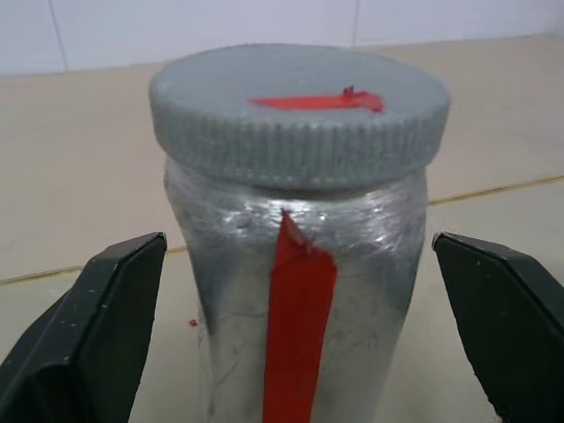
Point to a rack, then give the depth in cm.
I can't answer that: there isn't a rack in the photo.
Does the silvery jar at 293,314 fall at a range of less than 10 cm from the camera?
yes
